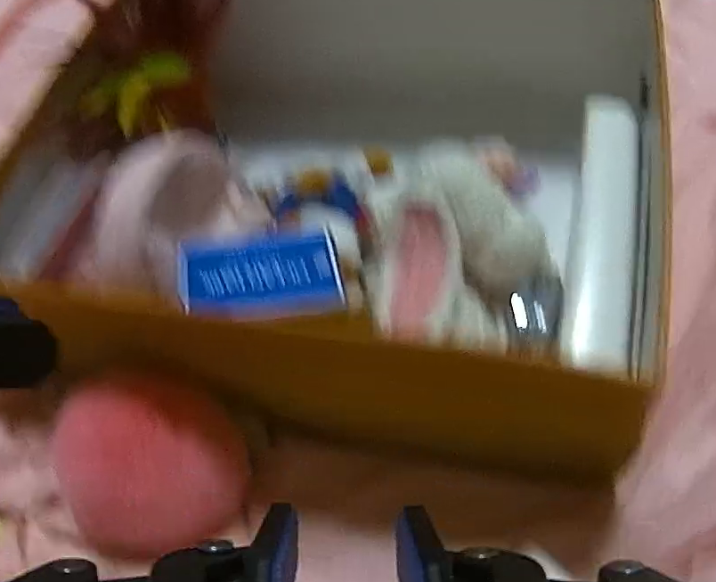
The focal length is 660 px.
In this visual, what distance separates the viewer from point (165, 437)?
0.252 metres

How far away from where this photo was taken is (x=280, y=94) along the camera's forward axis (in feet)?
1.384

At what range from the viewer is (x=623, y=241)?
25.3 cm

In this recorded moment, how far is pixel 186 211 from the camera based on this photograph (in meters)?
0.263

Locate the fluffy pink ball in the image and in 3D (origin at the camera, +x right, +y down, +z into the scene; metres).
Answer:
[152, 463], at (-0.081, 0.066, 0.248)

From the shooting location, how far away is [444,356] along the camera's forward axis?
192 mm

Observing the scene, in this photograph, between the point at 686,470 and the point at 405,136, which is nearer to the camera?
the point at 686,470

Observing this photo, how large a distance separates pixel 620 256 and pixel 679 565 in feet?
0.393

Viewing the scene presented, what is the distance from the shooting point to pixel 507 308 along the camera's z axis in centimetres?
26.1

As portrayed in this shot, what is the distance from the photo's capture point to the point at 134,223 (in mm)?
237

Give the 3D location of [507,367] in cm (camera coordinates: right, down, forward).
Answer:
(4.2, 2.1, 18.7)

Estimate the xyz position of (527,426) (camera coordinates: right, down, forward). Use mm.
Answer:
(58, 45, 220)

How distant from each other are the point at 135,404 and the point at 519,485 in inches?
6.34

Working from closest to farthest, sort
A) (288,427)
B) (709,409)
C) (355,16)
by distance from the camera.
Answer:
1. (709,409)
2. (288,427)
3. (355,16)

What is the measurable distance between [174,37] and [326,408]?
23.0cm

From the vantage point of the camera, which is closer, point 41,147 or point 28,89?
point 41,147

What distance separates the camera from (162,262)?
242 millimetres

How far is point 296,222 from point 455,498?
0.134 m

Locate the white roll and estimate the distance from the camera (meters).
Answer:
(606, 227), 0.256 meters
